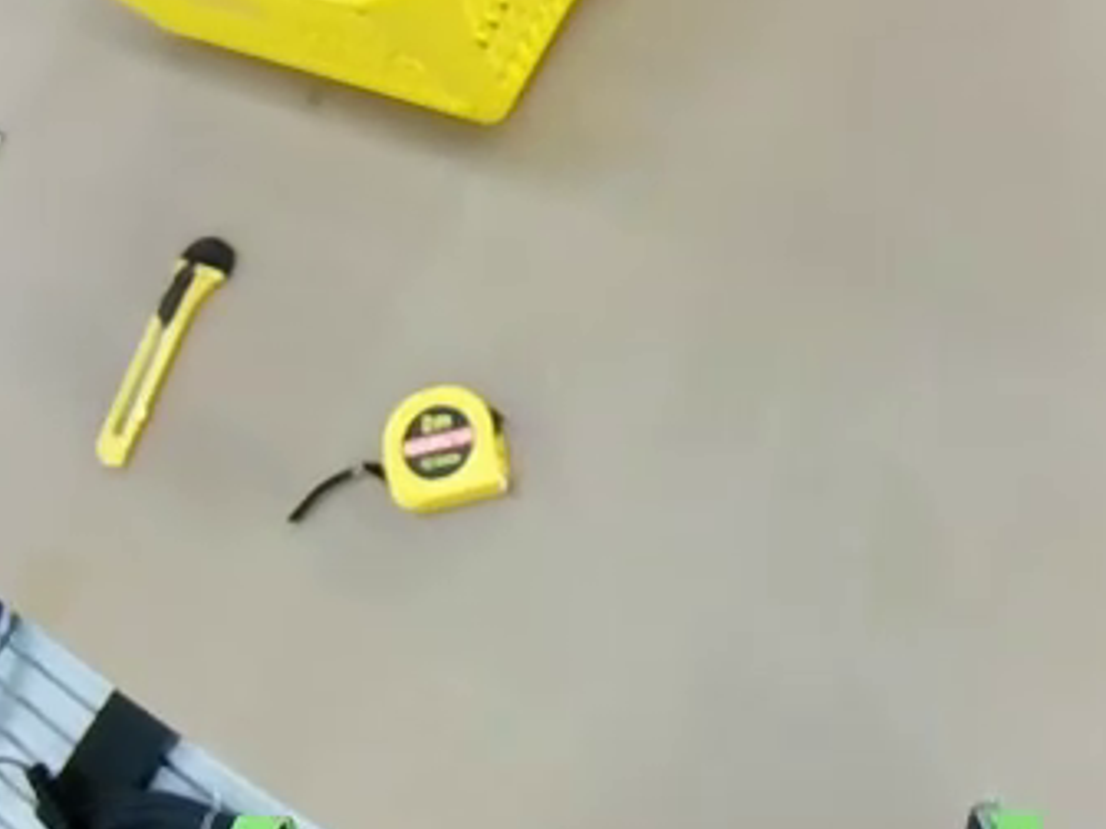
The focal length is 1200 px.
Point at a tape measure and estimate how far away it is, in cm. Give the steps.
Location: (446, 455)
Endpoints: (396, 405), (403, 507)
Apparent span = √((403 − 396)² + (507 − 405)²) = 102 px
Physical span ≈ 5.3 cm
Distance from the camera = focal length × physical span / apparent span = 1200 × 5.3 / 102 = 62.4 cm
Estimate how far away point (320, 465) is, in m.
0.622
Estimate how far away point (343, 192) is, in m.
0.660
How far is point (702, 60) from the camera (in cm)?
62.3
